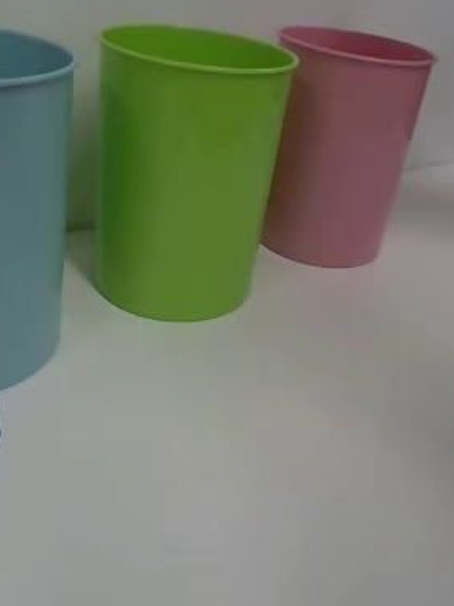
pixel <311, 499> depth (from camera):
398 mm.
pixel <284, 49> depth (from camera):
549 mm.
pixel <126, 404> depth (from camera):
445 mm.
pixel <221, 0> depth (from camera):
603 mm.
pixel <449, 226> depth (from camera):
770 mm.
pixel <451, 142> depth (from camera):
953 mm.
